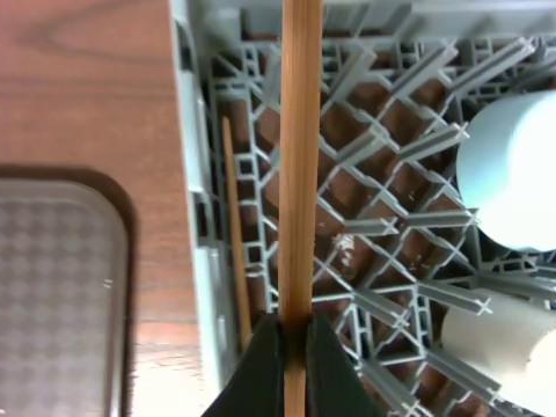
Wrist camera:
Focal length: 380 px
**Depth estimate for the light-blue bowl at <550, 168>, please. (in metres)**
0.22 m

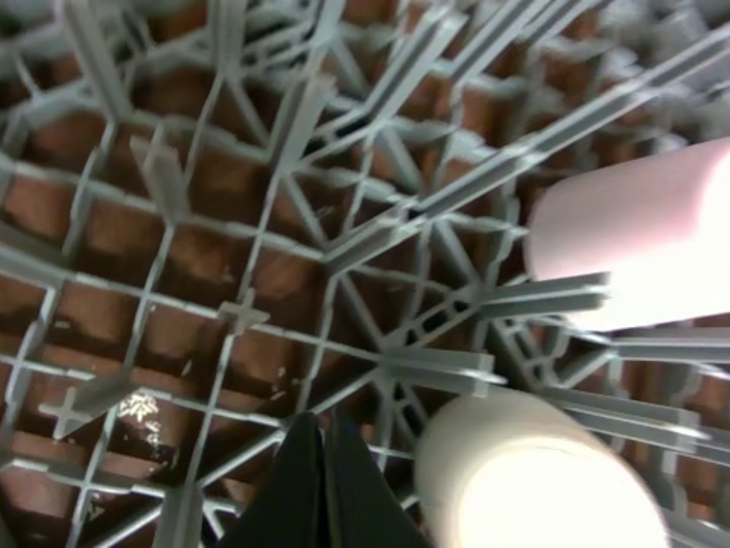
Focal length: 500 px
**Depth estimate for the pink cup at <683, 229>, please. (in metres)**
0.18 m

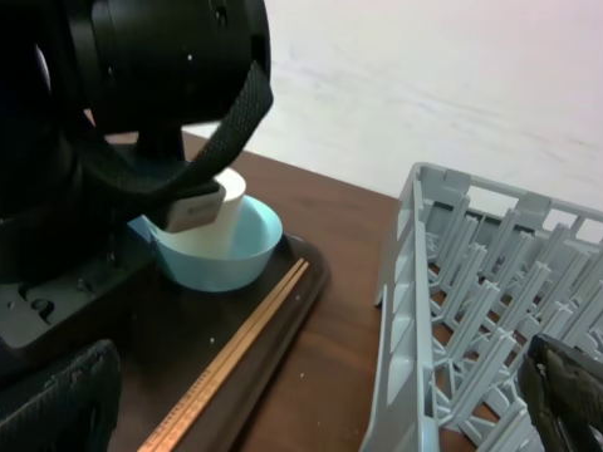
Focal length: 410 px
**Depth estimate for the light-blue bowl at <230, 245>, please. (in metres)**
0.35 m

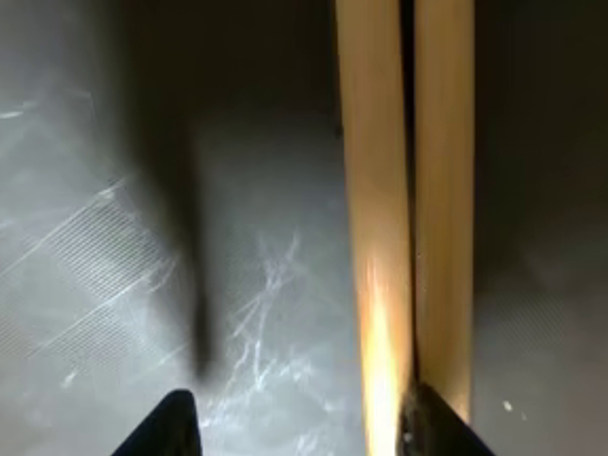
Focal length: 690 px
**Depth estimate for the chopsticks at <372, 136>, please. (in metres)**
0.08 m

